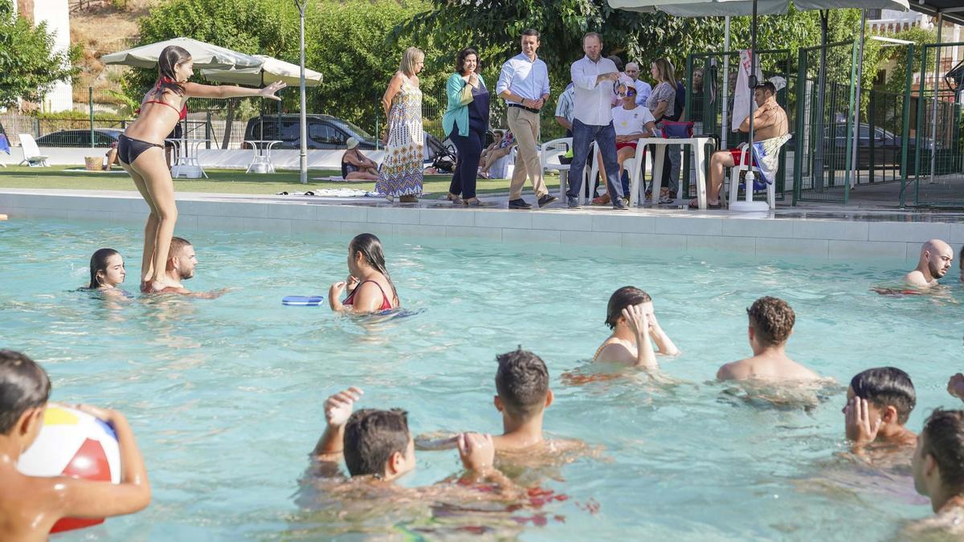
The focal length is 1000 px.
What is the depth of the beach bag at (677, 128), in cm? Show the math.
Edge pixels: (661, 129), (693, 130)
Real size ≈ 40.1 cm
Size in pixels = √((693 - 661)² + (130 - 129)²) = 32 px
Depth = focal length · real size / size in pixels = 1000 · 40.1 / 32 = 1253.1 cm
